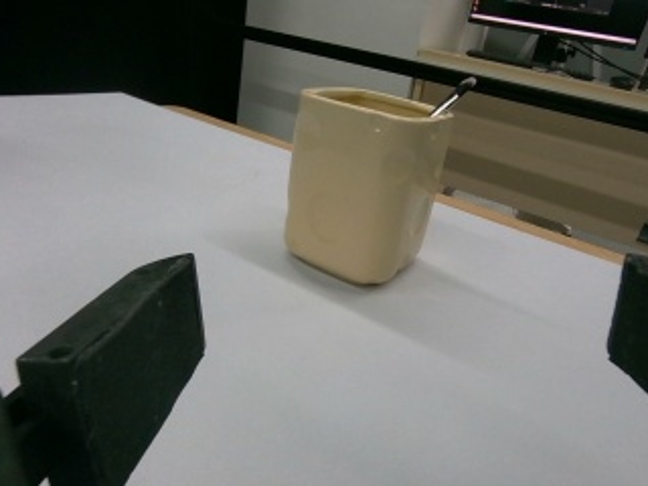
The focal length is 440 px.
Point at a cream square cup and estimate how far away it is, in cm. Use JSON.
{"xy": [371, 140], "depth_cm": 24.0}
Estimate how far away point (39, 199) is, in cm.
31.7
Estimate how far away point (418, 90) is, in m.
1.49
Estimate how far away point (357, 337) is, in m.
0.24
